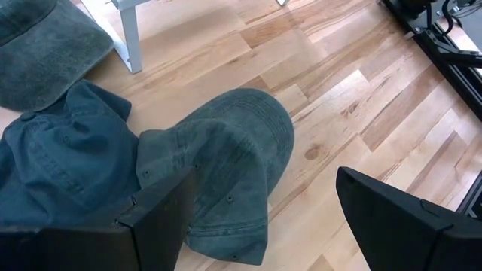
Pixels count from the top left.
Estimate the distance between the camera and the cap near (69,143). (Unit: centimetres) 24.5
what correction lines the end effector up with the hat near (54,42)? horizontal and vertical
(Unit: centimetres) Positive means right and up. (-23.3, +6.4)
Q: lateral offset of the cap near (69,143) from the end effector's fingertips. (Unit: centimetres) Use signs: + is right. -18.6
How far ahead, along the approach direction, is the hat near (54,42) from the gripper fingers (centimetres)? 20.8
